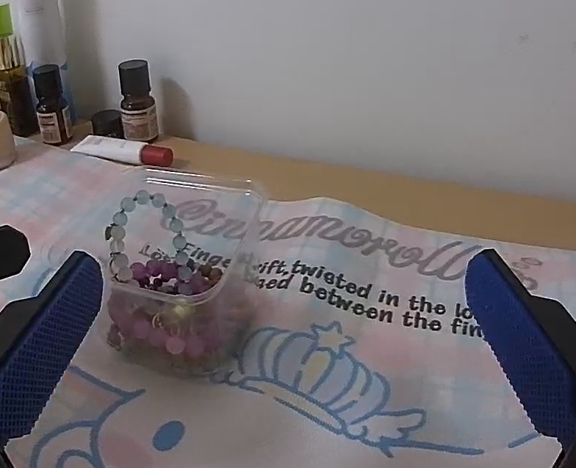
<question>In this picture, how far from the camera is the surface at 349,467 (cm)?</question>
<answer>Approx. 18.5 centimetres</answer>
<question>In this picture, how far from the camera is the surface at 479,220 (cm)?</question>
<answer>Approx. 33.2 centimetres</answer>
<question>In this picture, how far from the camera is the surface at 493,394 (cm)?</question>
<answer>Approx. 21.1 centimetres</answer>
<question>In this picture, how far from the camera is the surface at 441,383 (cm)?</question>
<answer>Approx. 22.0 centimetres</answer>
